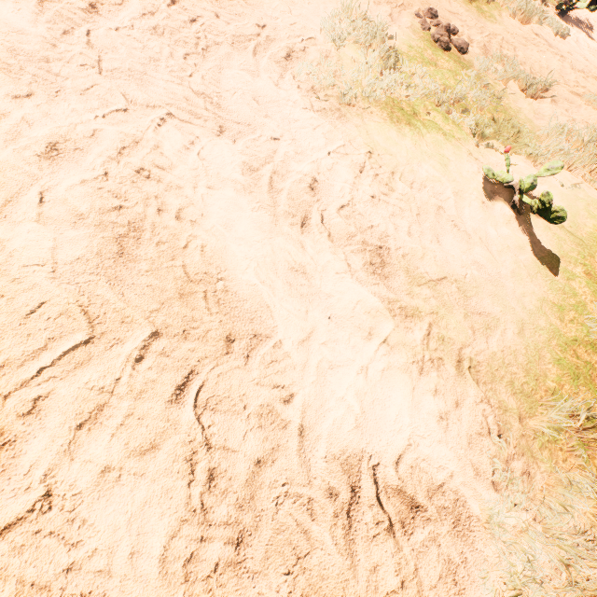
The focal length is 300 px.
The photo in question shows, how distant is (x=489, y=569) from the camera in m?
1.24

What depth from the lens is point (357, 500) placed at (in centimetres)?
121

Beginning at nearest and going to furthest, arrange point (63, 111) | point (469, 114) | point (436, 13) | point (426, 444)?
point (426, 444) < point (63, 111) < point (469, 114) < point (436, 13)

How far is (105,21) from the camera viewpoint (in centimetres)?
207

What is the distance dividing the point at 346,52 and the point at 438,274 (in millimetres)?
2393

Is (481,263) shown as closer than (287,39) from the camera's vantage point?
Yes

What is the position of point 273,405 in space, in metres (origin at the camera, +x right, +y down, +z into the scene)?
(-0.10, 0.45, 1.26)

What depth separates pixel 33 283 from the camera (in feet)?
3.95

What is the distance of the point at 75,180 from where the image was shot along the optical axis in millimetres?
1465

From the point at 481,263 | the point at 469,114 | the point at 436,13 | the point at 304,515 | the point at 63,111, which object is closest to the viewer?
the point at 304,515

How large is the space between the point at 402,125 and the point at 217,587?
9.96ft

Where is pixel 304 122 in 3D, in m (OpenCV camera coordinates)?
(0.04, -1.26, 2.14)

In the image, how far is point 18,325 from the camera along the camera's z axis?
1.14 meters

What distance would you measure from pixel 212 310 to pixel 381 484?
1046 mm

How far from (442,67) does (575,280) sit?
2666 millimetres

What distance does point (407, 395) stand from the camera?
56.8 inches

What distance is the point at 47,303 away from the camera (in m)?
1.19

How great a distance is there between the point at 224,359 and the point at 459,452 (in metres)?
1.17

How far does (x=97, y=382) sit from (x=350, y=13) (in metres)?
4.02

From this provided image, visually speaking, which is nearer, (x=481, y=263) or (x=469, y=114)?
(x=481, y=263)

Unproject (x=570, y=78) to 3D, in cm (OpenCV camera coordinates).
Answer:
(385, -311, 423)

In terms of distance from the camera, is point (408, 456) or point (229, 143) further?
point (229, 143)

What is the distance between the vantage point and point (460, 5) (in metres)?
4.34
